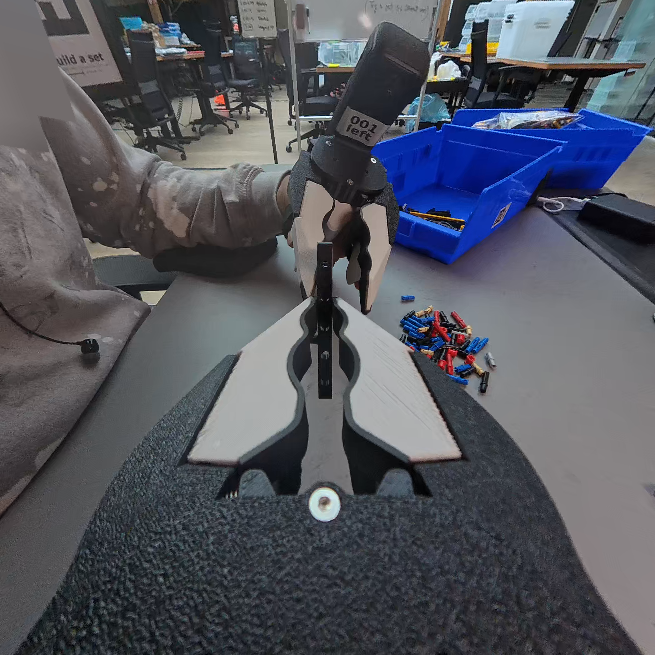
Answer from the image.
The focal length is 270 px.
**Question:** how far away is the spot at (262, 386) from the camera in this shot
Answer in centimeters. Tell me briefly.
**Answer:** 8.2 centimeters from the camera.

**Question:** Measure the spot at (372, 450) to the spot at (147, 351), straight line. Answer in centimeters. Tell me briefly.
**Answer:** I get 28.4 centimeters.

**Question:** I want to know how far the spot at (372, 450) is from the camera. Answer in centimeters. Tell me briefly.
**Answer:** I'd estimate 6.9 centimeters.

